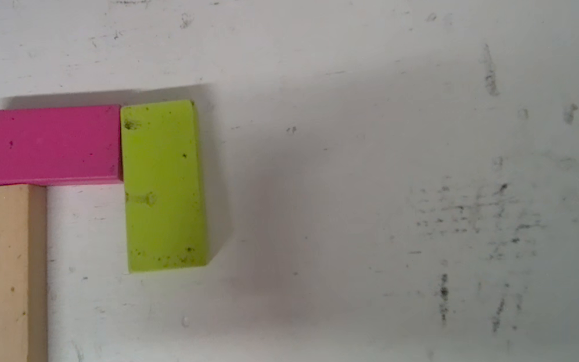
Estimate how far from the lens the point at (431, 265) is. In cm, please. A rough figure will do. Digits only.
17
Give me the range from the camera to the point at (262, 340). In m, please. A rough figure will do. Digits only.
0.15
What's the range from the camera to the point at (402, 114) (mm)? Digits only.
173
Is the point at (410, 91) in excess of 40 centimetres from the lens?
No.
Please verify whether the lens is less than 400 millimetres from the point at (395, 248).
Yes.
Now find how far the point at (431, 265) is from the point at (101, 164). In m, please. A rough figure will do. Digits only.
0.13
